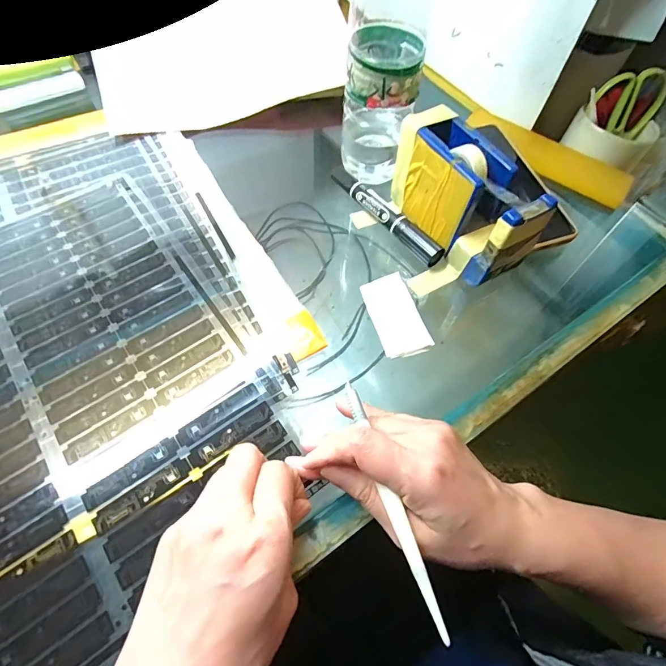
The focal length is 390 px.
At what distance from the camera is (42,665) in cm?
20.2

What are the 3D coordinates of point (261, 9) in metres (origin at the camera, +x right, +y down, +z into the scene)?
(-0.092, -0.420, 0.506)

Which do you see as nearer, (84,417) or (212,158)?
(84,417)

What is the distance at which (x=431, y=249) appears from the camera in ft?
1.103

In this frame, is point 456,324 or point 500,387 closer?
point 500,387

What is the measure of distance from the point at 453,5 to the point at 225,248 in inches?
15.94

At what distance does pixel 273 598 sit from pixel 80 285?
0.278 m

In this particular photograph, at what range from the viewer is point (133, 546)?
229 millimetres

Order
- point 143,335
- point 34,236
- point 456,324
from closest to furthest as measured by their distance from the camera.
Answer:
point 143,335
point 34,236
point 456,324

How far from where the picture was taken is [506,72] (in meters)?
0.436

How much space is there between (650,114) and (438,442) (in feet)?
1.548

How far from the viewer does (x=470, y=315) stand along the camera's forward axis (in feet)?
1.739

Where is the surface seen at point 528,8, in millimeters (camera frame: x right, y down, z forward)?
(193, -320, 383)

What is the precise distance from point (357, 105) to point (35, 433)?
35.1 cm

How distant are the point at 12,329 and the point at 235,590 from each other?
26.2 cm

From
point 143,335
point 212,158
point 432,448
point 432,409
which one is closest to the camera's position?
point 432,448

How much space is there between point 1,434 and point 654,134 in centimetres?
66.3

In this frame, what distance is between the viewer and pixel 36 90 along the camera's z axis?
44.4 cm

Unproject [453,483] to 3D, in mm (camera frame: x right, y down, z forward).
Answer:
(64, 81, 208)

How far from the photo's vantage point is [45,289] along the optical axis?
0.313 metres

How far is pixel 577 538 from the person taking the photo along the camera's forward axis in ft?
0.739

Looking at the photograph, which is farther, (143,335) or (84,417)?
(143,335)

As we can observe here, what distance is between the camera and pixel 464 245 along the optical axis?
0.320 meters
